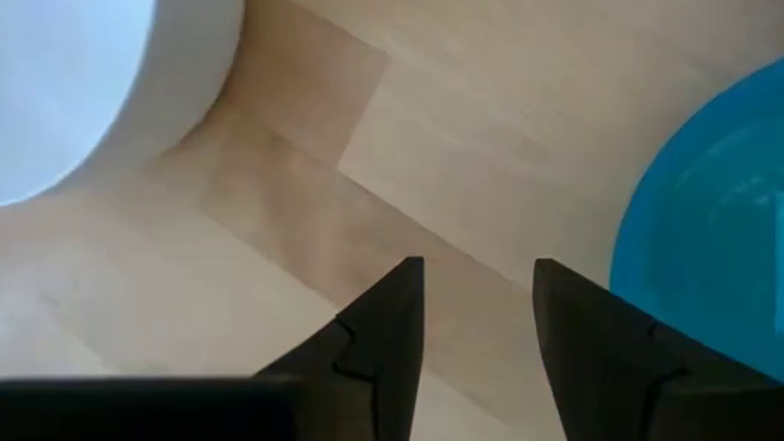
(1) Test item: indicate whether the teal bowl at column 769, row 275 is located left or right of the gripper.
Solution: For the teal bowl at column 769, row 275, it's right.
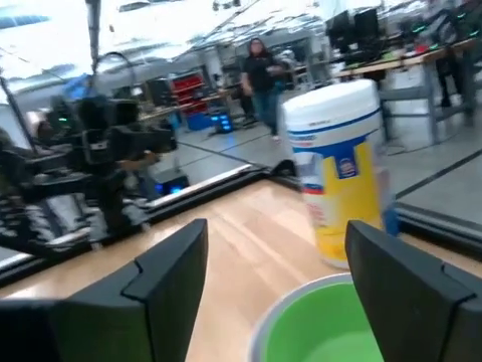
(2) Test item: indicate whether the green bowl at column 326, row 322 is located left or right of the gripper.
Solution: For the green bowl at column 326, row 322, it's right.
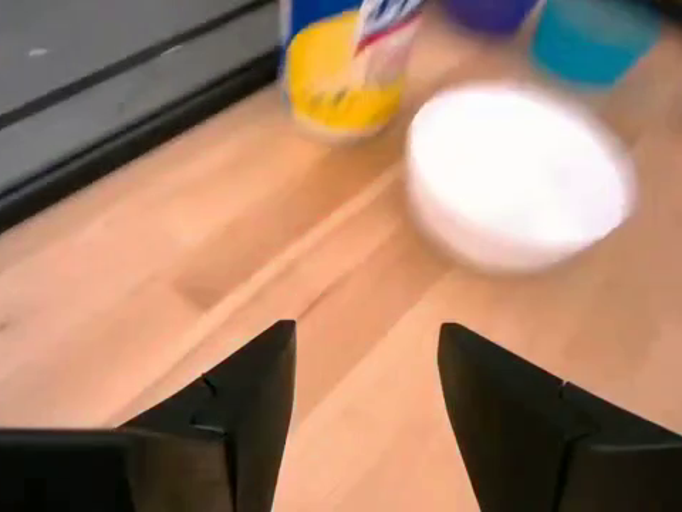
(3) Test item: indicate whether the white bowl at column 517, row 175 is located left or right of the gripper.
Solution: For the white bowl at column 517, row 175, it's right.
